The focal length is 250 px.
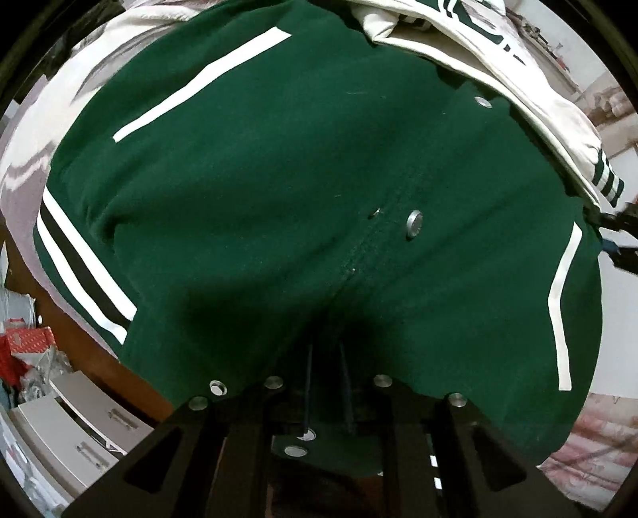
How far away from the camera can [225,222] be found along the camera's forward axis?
11.1cm

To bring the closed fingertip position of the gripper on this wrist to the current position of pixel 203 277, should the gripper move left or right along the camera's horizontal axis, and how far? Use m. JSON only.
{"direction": "left", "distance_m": 0.058}

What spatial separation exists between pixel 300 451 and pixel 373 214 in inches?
5.02

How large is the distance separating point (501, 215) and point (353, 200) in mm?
94

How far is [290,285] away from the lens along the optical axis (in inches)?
4.37

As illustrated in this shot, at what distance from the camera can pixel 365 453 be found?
0.349ft

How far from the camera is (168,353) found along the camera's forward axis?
0.105 meters

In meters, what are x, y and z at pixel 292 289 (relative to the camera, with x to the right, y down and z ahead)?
(-0.014, 0.008, 0.111)

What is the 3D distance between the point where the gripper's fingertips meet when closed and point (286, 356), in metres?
0.030

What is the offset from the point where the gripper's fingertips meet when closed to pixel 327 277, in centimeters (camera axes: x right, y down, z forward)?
(0.2, -3.3, -2.0)

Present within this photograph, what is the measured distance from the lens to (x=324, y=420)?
10.6 centimetres

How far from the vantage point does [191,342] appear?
106mm

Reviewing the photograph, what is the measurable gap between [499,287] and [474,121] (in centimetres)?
11.2

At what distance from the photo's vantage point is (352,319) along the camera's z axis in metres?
0.113

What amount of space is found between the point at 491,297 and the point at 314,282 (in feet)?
0.331

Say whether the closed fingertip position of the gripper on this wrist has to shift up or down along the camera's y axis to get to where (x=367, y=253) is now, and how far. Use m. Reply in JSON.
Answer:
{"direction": "up", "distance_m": 0.043}

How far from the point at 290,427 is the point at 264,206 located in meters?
0.094

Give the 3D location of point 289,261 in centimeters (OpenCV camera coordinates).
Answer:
(-1.6, -0.5, 11.0)

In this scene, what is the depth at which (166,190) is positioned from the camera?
105 mm

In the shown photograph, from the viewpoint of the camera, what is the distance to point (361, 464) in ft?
0.350

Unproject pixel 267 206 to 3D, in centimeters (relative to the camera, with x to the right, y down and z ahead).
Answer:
(-2.7, -3.1, 11.1)

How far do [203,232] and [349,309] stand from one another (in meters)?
0.081
